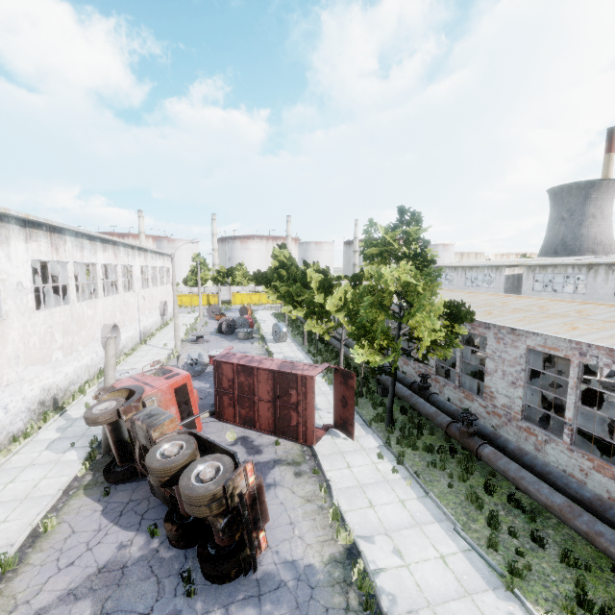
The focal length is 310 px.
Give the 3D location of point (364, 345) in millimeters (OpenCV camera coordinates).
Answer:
(2350, 1560, 12641)

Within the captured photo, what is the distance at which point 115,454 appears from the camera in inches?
437

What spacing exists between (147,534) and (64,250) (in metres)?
16.7

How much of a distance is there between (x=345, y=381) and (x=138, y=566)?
888 centimetres

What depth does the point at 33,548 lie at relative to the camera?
8328 millimetres

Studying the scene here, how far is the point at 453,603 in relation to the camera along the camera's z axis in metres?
6.90

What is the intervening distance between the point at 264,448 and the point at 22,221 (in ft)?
50.8

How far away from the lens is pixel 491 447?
1073cm

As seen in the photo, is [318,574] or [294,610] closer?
[294,610]

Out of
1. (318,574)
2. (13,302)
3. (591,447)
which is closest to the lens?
(318,574)

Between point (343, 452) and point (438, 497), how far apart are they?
3.81 m

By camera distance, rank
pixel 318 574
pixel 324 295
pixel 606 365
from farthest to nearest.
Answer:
pixel 324 295, pixel 606 365, pixel 318 574

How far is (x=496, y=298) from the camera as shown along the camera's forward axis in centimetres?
1958

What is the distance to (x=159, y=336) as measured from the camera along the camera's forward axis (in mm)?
34906

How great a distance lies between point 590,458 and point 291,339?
25.5 m

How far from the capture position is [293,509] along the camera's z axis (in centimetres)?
962

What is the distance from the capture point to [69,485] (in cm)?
1075

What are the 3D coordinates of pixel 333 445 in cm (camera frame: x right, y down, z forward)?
(112, 586, 1306)

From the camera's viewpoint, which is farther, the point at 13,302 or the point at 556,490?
the point at 13,302

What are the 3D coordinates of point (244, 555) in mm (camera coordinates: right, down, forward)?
(-1527, 6027, 7461)

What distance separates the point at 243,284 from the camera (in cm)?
7325

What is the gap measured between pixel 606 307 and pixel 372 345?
11.1 meters

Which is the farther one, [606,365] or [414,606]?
[606,365]
